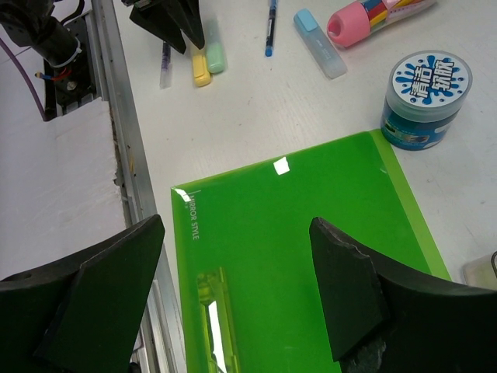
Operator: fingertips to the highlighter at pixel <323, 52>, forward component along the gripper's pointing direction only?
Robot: 28.6 cm
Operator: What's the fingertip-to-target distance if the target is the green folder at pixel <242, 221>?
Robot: 18.1 cm
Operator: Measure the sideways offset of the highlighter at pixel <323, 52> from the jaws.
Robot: right 9.6 cm
